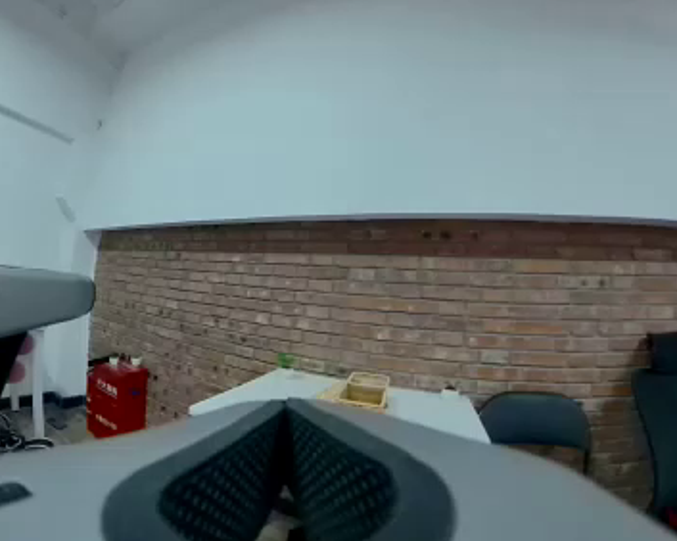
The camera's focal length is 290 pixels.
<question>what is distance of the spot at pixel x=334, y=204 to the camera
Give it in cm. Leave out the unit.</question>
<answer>112.0</answer>
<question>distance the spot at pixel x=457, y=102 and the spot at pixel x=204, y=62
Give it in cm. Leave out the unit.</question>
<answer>152.9</answer>
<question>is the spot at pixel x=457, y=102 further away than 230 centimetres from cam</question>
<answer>No.</answer>
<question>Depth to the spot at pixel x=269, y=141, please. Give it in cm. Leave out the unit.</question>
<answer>123.9</answer>
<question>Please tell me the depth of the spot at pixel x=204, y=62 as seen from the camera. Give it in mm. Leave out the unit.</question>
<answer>1453</answer>
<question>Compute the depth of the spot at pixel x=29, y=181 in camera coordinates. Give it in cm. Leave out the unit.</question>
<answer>124.6</answer>
